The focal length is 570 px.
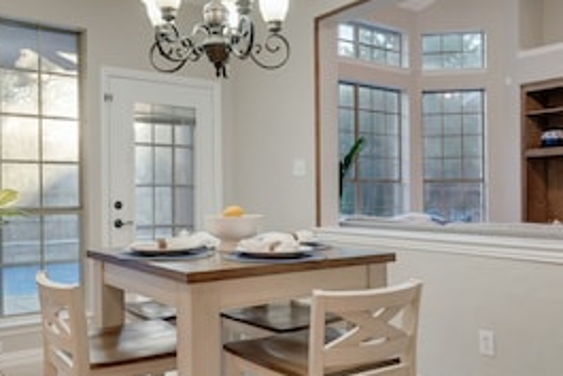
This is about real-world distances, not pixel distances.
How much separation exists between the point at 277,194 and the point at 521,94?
3.99m

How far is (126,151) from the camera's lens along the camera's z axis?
13.7 feet

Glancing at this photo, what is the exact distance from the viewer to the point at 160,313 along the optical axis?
2.59 meters

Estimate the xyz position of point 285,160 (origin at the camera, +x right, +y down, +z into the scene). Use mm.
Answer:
(15, -202, 4240)

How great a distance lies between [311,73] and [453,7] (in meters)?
3.98

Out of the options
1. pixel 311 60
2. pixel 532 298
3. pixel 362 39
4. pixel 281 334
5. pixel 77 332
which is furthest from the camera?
pixel 362 39

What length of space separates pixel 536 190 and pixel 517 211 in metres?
0.33

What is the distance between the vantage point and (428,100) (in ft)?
23.8

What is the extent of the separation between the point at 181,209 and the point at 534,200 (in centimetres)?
445

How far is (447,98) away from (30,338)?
18.1 ft

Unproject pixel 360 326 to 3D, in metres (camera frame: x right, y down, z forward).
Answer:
(0.22, 0.40, 1.66)

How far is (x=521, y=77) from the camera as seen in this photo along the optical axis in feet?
22.7

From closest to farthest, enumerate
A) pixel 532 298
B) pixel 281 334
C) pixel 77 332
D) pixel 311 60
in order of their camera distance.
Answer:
1. pixel 77 332
2. pixel 281 334
3. pixel 532 298
4. pixel 311 60

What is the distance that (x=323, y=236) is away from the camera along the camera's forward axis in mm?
3852

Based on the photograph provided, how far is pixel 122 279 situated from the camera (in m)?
2.13

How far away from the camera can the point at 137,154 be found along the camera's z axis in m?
4.26

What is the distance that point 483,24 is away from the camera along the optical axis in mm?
7154

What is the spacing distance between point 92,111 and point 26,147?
1.70 feet

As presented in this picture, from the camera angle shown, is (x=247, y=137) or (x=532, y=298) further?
(x=247, y=137)

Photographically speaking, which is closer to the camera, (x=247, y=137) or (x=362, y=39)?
(x=247, y=137)

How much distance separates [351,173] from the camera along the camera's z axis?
652 centimetres

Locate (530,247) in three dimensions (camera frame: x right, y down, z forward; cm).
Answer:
(116, 28, 280)

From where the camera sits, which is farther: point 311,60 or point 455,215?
point 455,215
